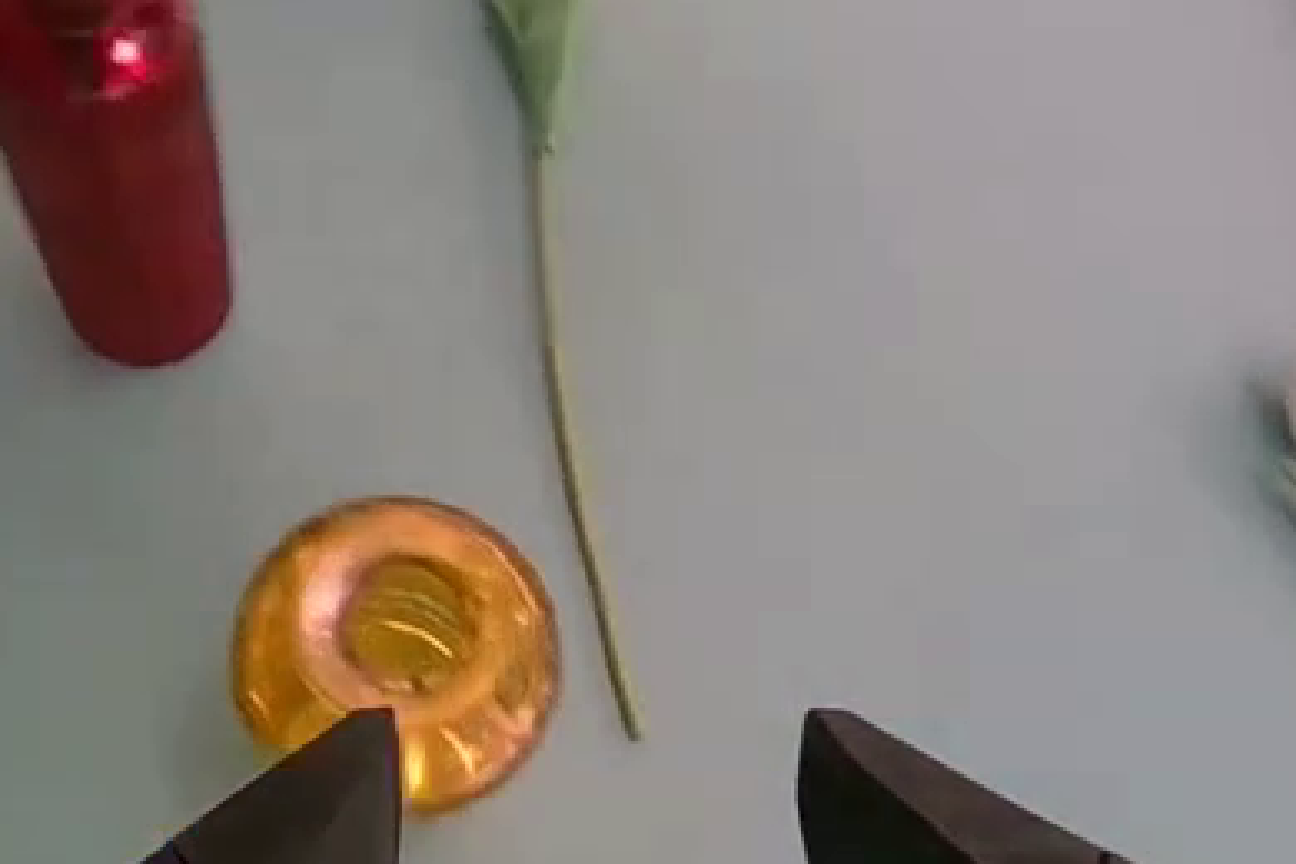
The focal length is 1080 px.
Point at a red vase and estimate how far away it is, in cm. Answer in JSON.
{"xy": [81, 41], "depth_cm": 22.3}
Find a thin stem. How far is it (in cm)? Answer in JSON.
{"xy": [540, 157], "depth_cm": 37.7}
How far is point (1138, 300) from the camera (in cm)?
40.2
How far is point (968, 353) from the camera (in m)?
0.381
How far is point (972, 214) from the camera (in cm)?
40.1
